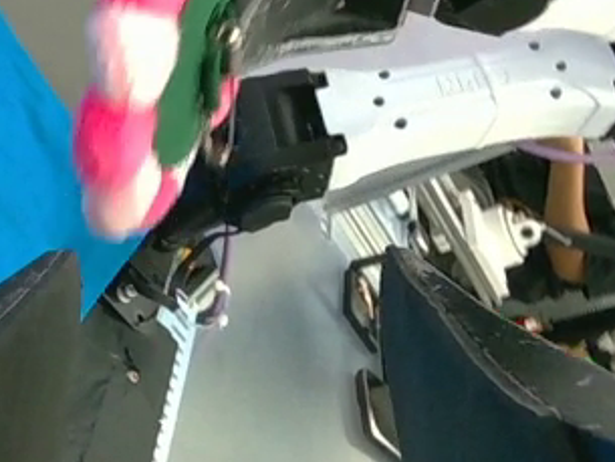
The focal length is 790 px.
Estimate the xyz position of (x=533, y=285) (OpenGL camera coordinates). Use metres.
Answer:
(0.426, -0.101, -1.571)

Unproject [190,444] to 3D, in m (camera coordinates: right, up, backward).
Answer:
(-0.077, -0.139, -0.521)

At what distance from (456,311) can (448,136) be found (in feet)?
1.316

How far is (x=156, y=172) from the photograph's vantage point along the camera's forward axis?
129 mm

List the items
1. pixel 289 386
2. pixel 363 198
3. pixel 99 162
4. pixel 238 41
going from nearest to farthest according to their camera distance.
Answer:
pixel 99 162 < pixel 238 41 < pixel 289 386 < pixel 363 198

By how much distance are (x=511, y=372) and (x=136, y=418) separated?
0.412 meters

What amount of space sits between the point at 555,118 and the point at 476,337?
1.430 feet

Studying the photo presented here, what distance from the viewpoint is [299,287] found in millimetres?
773

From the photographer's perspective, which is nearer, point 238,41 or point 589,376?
point 589,376

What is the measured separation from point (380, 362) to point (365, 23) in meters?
0.718

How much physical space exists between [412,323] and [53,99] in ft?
1.393

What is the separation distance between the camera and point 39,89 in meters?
0.486

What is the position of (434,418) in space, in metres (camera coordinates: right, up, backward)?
(0.017, -0.026, -0.115)

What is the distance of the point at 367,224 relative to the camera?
1007mm

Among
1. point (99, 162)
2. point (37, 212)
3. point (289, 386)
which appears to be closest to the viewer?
point (99, 162)

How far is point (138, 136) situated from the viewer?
0.115m

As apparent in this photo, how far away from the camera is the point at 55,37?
20.92 inches

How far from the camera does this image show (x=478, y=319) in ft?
0.359

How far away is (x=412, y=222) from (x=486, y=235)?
13.45 inches

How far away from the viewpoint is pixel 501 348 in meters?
0.099

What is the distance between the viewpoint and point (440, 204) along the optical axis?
139.9cm

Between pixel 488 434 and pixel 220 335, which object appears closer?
pixel 488 434

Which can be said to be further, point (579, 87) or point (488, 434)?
point (579, 87)
